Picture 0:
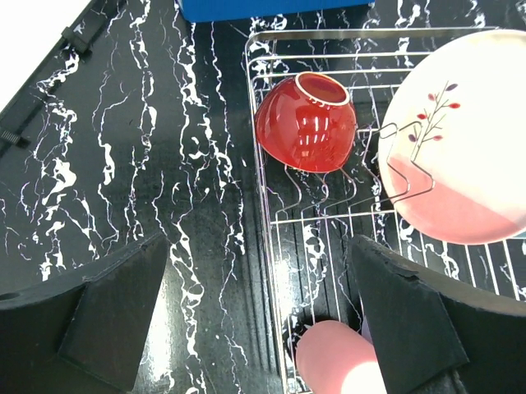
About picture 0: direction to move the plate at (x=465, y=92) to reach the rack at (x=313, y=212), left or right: left
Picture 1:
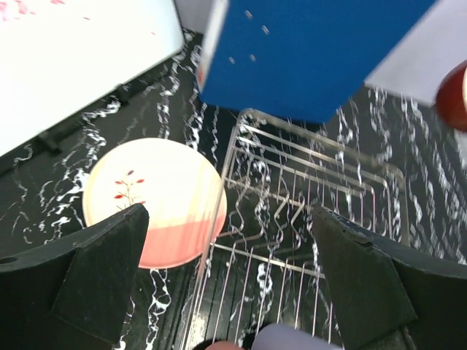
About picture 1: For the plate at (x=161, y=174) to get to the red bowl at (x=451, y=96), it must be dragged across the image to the right.
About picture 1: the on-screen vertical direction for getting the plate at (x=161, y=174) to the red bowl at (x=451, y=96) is up
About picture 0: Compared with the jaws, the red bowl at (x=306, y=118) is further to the right in the image.
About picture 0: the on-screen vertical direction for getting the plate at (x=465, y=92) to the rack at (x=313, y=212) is down
